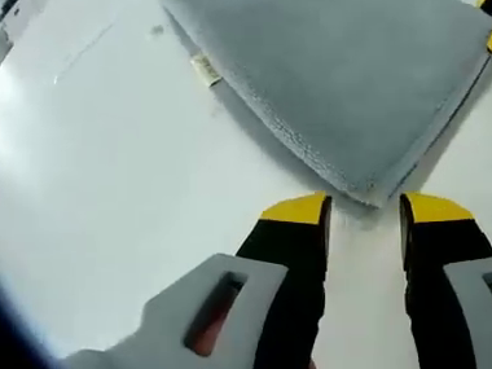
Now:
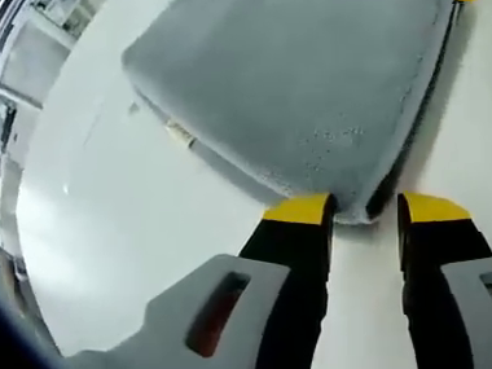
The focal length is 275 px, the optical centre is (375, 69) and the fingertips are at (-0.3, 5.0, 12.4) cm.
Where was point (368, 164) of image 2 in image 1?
[392, 157]
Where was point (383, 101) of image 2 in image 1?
[414, 109]
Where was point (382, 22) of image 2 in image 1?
[428, 42]
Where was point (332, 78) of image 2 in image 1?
[373, 72]
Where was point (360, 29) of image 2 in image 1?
[408, 39]
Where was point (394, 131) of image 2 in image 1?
[420, 136]
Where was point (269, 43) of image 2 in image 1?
[322, 21]
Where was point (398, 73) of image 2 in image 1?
[432, 89]
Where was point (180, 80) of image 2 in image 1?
[223, 22]
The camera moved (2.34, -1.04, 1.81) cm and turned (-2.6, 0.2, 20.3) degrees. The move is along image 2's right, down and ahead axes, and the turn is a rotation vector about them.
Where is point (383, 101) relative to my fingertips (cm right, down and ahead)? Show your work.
Same point in image 1: (414, 109)
Lens distortion: small
Corrected for the turn = (414, 109) rotated by (2.6, -0.2, -20.3) degrees = (422, 81)
Shift in x = 422 − 383 = 39 px
Pixels from centre = 422 − 375 = 47 px
Depth = (focal length × move right − pixels from centre × move ahead) / shift = (275 × 2.34 − 47 × 1.81) / 39 = (643.5 − 85.07) / 39 = 558.43 / 39 = 14.3 cm
Right of the camera = (x − centre x) × depth / focal length = (383 − 375) × 14.3 / 275 = 0.4 cm
Down from the camera = (y − centre y) × depth / focal length = (101 − 69) × 14.3 / 275 = 1.7 cm
Offset = (right, down, depth) − fingertips = (0.4, 1.7, 14.3) − (-0.3, 5.0, 12.4) = (0.7, -3.3, 1.9) cm
If I closed now, would that point be between the fingertips? no
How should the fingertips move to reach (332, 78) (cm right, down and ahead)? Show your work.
Same point in image 1: (373, 72)
Lens distortion: small
Corrected for the turn = (373, 72) rotated by (2.6, -0.2, -20.3) degrees = (371, 60)
Shift in x = 371 − 332 = 39 px
Pixels from centre = 371 − 375 = -4 px
Depth = (focal length × move right − pixels from centre × move ahead) / shift = (275 × 2.34 − (-4) × 1.81) / 39 = (643.5 − (-7.24)) / 39 = 650.74 / 39 = 16.7 cm
Right of the camera = (x − centre x) × depth / focal length = (332 − 375) × 16.7 / 275 = -2.6 cm
Down from the camera = (y − centre y) × depth / focal length = (78 − 69) × 16.7 / 275 = 0.5 cm
Offset = (right, down, depth) − fingertips = (-2.6, 0.5, 16.7) − (-0.3, 5.0, 12.4) = (-2.3, -4.5, 4.3) cm
If I closed now, would that point be between the fingertips? no
